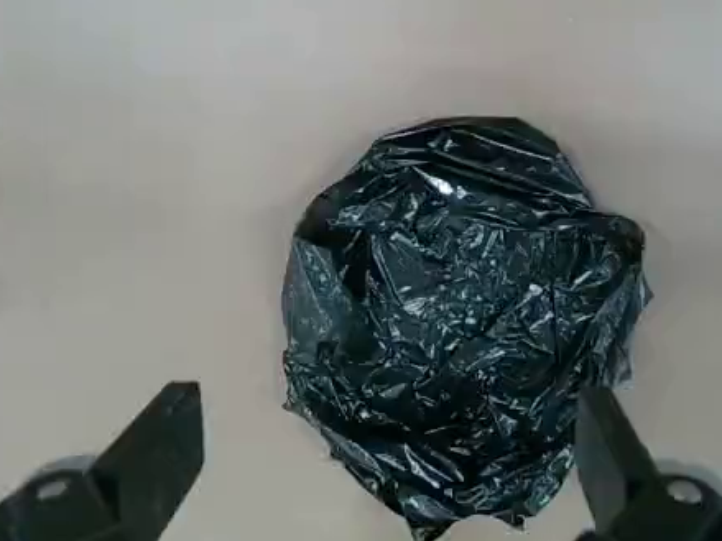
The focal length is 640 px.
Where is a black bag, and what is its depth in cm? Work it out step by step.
Pixel: (462, 290)
Edge pixels: (332, 449), (587, 194)
Apparent size = sqrt((587 - 332)^2 + (449 - 194)^2) = 361 px
Real size: about 33.1 cm
Depth = focal length * real size / apparent size = 640 * 33.1 / 361 = 58.7 cm
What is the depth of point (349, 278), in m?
0.581
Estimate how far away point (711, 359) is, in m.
0.628
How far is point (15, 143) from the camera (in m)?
0.596
